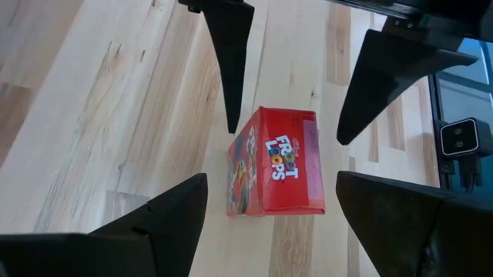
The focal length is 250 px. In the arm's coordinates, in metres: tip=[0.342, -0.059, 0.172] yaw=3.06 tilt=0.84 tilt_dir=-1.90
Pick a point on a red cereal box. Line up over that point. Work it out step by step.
Red cereal box: at (274, 172)
Going straight down, the gripper lands at: (216, 229)
Offset right in the picture ≈ 0.018 m
Offset up in the picture ≈ 0.021 m
Picture right, in the arm's axes = (cos(yaw), sin(yaw)) = (cos(3.06), sin(3.06)) = (-0.997, 0.082)
Picture up, in the arm's axes = (-sin(yaw), cos(yaw)) = (-0.082, -0.997)
Move = offset right × picture right + offset up × picture up = 0.018 × (-0.997, 0.082) + 0.021 × (-0.082, -0.997) = (-0.020, -0.019) m
New position = tip + move = (0.342, -0.059) + (-0.020, -0.019) = (0.322, -0.078) m
Distance to move = √((-0.020)² + (-0.019)²) = 0.028 m
Lined up before moving (within 0.02 m)? 0.028 ≥ 0.02, so no
